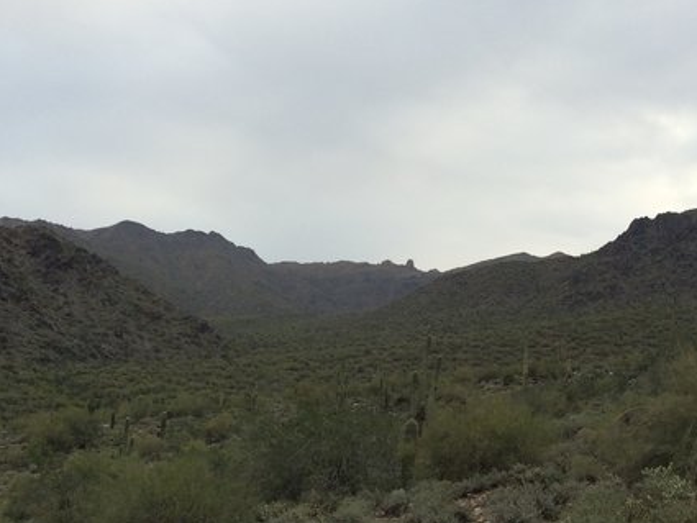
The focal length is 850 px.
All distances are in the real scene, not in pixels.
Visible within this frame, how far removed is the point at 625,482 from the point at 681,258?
60086mm

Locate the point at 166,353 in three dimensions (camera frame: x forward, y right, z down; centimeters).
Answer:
(5781, -1234, 627)

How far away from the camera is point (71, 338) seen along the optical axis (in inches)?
2169

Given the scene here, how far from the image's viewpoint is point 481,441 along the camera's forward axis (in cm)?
1475

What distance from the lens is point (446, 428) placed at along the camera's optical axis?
1537cm

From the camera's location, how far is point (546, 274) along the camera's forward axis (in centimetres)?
7583

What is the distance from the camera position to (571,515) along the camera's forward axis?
904 centimetres

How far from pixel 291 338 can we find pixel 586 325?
26.2 m

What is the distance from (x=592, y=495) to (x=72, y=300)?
184 feet

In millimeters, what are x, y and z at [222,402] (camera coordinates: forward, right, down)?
(31694, -4698, 5277)

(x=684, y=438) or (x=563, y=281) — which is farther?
(x=563, y=281)

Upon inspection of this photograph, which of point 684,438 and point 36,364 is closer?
point 684,438

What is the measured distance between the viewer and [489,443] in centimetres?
1472

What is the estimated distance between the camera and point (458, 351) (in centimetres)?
4089

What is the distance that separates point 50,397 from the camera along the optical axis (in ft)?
117

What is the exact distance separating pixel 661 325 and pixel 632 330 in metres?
1.66

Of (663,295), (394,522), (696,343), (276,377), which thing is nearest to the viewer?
(394,522)

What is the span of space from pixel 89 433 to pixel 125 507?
1457 cm

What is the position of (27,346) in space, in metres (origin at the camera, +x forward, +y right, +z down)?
(50.94, -19.15, 5.12)

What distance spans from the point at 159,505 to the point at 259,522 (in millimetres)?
1514

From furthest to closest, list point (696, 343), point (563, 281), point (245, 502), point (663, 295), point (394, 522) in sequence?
point (563, 281) > point (663, 295) > point (696, 343) > point (245, 502) > point (394, 522)

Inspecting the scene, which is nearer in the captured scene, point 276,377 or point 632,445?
point 632,445

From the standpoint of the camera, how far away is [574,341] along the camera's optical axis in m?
40.6
